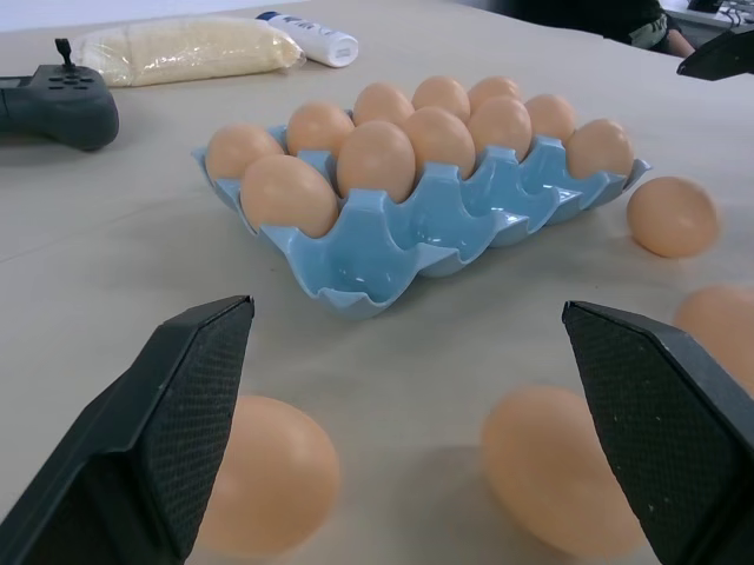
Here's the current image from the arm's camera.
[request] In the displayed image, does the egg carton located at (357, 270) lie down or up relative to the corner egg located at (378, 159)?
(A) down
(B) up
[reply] (A) down
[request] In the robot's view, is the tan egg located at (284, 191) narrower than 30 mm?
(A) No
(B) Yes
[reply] (A) No
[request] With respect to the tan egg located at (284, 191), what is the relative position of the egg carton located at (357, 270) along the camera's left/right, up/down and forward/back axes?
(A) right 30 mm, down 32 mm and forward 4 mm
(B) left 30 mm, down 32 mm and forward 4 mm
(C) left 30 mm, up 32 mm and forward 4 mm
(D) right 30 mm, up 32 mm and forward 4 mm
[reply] (A) right 30 mm, down 32 mm and forward 4 mm
